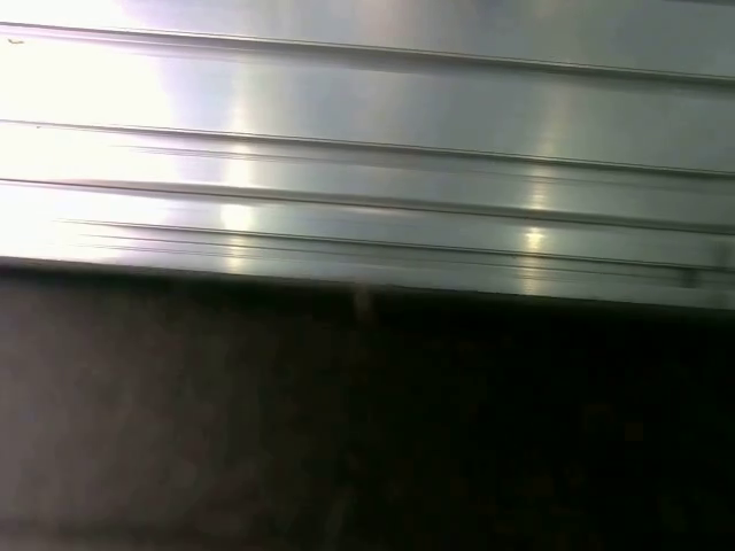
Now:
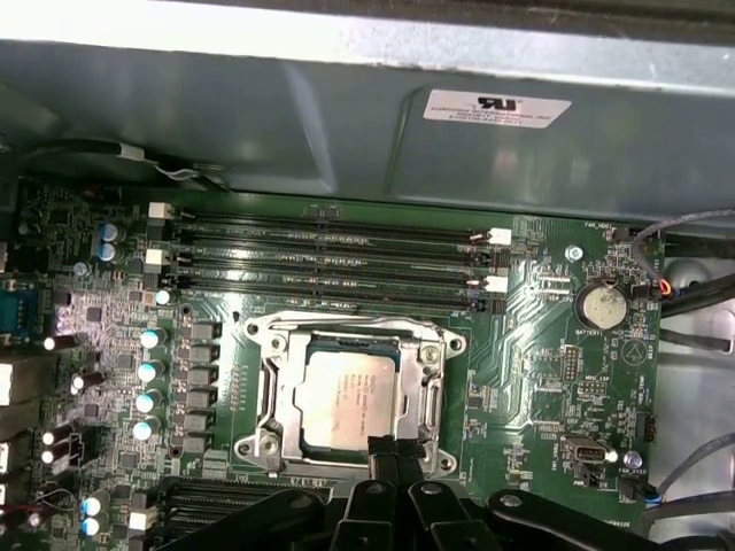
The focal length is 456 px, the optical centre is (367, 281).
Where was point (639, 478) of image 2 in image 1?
out of view
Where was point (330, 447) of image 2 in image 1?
out of view
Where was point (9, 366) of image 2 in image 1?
out of view
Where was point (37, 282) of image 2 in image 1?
out of view
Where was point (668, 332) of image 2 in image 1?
out of view
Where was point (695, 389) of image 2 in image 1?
out of view
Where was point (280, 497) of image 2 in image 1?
on the gripper
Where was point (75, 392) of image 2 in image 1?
out of view
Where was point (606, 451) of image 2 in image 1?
out of view
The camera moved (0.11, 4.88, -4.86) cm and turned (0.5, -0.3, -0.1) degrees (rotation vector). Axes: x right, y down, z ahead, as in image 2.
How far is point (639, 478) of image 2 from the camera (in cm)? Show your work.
Same point in image 1: out of view, so can't triangulate
Depth ≈ 21.1 cm
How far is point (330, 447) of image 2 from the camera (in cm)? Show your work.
Same point in image 1: out of view, so can't triangulate
Depth ≈ 20.3 cm
